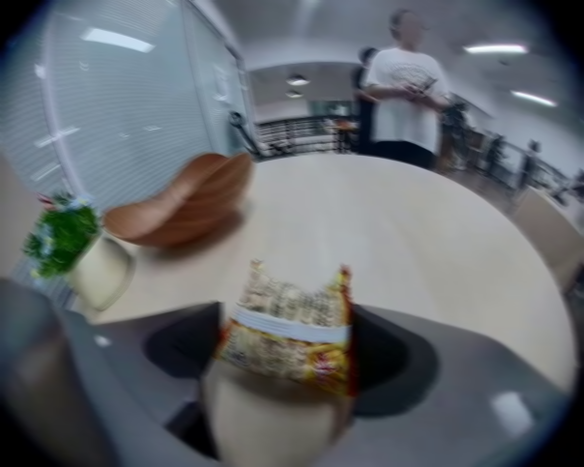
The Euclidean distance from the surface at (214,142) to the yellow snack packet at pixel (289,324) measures 1.469 m.
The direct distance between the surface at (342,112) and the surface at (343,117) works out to 0.095 m.
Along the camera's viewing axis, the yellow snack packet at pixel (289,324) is 0.058 m out.
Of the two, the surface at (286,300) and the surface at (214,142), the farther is the surface at (214,142).
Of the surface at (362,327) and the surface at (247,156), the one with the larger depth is the surface at (247,156).
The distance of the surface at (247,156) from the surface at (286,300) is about 0.155 m.
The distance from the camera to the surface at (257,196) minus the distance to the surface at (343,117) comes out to -1.979 m.
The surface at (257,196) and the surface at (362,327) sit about 0.271 m from each other.
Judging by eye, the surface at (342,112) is 2.189 m from the camera.
